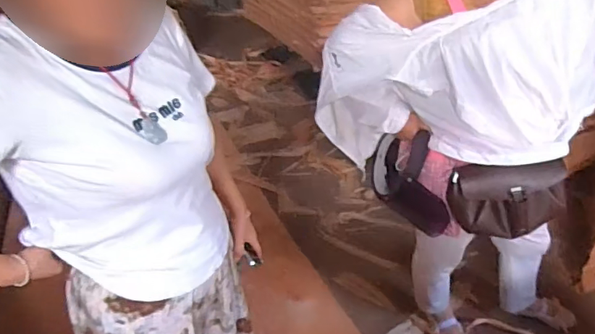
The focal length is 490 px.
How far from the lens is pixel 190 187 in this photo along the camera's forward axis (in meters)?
0.79

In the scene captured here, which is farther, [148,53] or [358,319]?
[358,319]

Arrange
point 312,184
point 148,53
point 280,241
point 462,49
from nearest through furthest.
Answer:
1. point 148,53
2. point 462,49
3. point 280,241
4. point 312,184

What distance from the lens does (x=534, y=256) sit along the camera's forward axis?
1.58 m

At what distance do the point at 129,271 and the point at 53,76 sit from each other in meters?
0.34

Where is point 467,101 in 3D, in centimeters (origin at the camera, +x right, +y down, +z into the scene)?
(37.3, -14.4, 105.9)

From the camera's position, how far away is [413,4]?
41.27 inches

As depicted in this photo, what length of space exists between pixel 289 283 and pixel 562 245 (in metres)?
1.16

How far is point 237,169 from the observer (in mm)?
2604

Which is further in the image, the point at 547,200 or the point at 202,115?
the point at 547,200

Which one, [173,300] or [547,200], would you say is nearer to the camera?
[173,300]

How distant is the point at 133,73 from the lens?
0.70m

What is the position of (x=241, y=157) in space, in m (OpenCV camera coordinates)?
(-0.323, -0.058, 2.838)

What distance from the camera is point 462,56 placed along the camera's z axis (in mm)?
1034

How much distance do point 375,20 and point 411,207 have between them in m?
0.52

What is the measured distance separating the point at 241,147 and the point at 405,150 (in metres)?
1.78

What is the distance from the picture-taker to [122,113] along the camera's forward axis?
68.0 cm

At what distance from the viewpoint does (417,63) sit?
107.4 cm

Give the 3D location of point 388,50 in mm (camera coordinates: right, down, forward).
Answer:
(206, -263, 1089)

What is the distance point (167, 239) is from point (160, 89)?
9.17 inches

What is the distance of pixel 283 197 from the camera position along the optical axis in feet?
8.13

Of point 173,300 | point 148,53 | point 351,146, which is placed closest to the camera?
point 148,53
